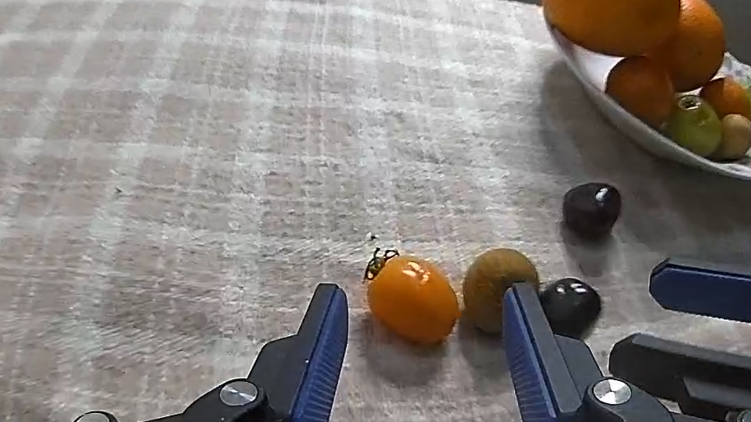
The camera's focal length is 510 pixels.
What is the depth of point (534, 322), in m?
0.102
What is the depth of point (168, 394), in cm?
11.8
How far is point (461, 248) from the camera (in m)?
0.185
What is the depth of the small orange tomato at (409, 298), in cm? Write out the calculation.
Physical size ≈ 2.5 cm
Opposite edges: (392, 333), (428, 261)
Apparent size = √((428 − 392)² + (333 − 261)²) = 80 px
Distance = focal length × physical size / apparent size = 510 × 2.5 / 80 = 15.9 cm
